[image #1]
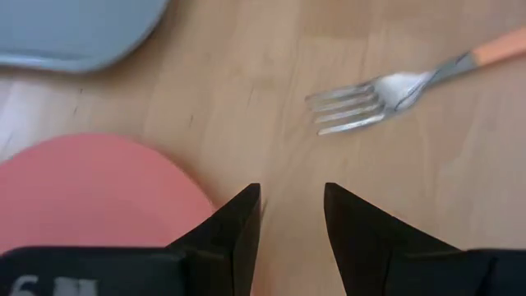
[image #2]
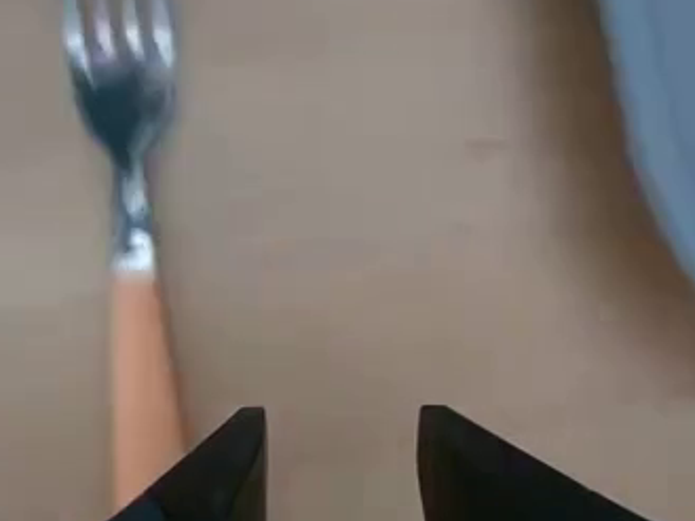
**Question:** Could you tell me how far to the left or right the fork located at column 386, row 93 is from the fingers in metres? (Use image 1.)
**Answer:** Best guess: 0.061 metres right.

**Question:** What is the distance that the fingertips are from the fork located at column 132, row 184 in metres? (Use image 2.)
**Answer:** 0.088 metres, roughly.

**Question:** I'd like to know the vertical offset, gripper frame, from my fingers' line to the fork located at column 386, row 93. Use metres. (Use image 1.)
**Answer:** A correction of 0.034 metres up.

